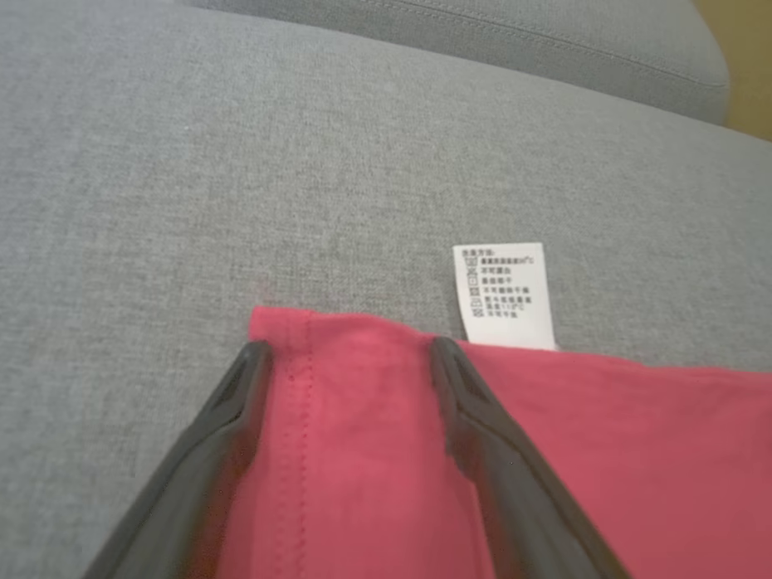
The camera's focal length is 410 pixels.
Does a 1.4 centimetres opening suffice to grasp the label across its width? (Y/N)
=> N
